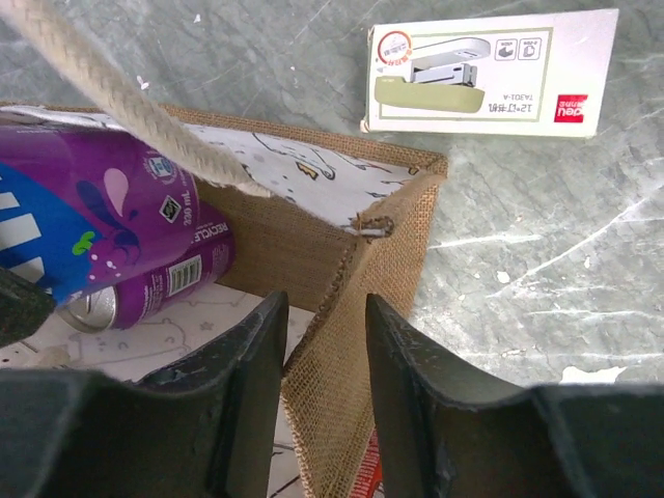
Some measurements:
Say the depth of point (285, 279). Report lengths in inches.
Depth: 12.1 inches.
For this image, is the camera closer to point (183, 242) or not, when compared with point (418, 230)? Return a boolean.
true
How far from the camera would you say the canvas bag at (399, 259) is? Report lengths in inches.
9.3 inches from the camera.
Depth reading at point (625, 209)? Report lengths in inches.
Somewhere near 8.7 inches.
